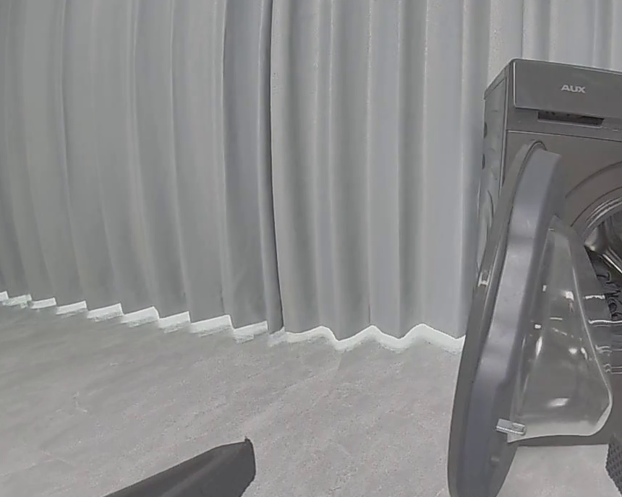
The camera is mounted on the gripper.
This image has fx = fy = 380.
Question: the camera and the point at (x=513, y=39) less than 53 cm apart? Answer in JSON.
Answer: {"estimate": false}

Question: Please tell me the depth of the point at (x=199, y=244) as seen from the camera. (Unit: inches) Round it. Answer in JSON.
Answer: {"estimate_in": 55}

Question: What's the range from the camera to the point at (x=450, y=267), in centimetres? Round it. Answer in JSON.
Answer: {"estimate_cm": 116}

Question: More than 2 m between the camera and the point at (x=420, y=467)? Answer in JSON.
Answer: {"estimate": false}

